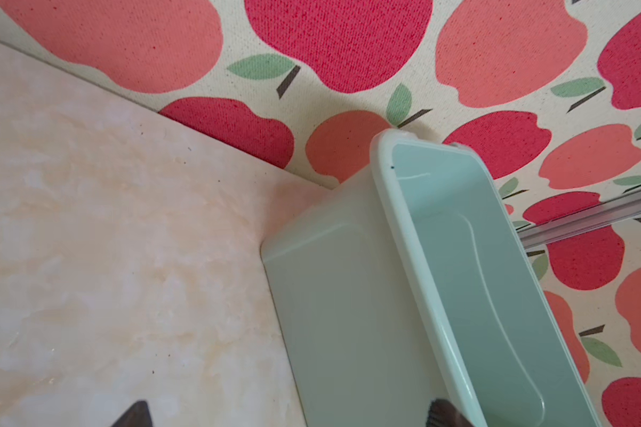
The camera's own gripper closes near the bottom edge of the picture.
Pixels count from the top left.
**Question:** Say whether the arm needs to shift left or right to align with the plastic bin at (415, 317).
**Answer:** right

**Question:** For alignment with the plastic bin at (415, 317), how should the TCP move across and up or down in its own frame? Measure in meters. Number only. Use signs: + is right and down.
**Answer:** [0.09, 0.09]

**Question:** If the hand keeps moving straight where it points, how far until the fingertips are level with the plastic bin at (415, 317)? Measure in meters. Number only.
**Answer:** 0.14

